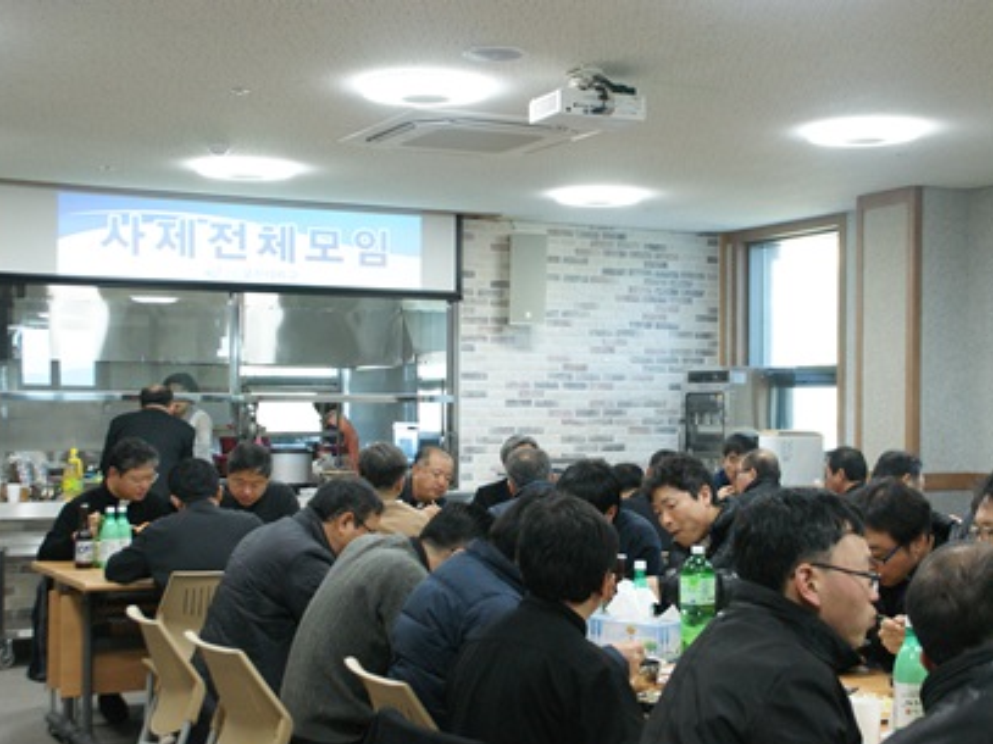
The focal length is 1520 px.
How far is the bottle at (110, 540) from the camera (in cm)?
640.0
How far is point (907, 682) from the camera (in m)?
2.912
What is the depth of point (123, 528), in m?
6.213
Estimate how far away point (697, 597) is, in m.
3.885
